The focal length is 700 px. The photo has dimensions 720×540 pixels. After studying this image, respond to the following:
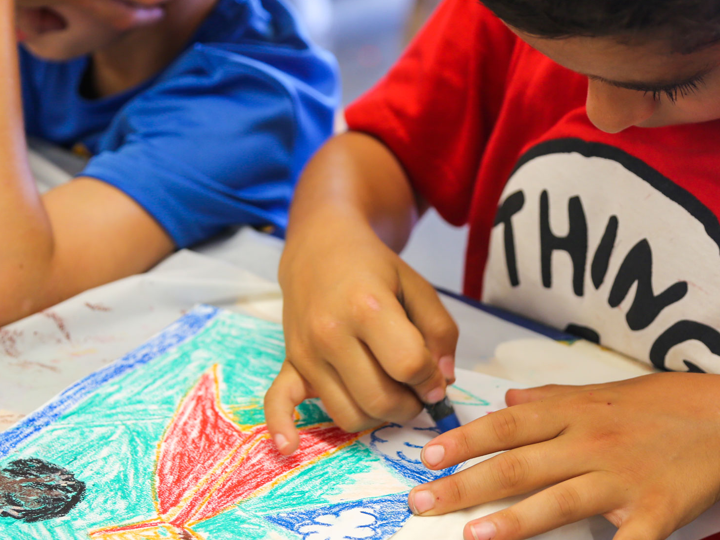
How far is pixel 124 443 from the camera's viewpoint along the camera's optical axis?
0.44m

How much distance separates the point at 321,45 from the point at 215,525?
2.50 metres

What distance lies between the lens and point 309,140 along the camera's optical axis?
0.82m

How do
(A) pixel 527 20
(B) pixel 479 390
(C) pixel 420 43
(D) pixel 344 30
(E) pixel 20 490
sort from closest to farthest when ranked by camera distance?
(A) pixel 527 20 → (E) pixel 20 490 → (B) pixel 479 390 → (C) pixel 420 43 → (D) pixel 344 30

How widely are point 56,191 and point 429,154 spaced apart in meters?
0.35

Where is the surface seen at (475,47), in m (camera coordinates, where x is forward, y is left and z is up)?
(0.63, -0.11, 0.20)

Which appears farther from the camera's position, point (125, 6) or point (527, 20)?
point (125, 6)

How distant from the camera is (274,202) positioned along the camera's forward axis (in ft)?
2.58

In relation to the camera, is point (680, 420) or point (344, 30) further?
point (344, 30)

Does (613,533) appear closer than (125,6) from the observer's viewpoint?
Yes

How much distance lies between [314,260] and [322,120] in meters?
0.39

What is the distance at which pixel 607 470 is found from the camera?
1.16 feet

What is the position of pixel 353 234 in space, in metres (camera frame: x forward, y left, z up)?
(0.51, 0.00, 0.03)

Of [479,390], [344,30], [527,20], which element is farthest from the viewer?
[344,30]

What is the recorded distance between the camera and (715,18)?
0.93ft

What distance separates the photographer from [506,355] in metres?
0.53

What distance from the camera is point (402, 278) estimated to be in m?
0.47

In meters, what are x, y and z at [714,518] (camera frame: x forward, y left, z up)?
(0.39, -0.21, -0.15)

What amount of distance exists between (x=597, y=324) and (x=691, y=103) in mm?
195

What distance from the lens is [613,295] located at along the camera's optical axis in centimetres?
51

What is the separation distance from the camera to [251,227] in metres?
0.76

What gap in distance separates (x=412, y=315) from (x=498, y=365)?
97 mm

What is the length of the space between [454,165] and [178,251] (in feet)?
0.93
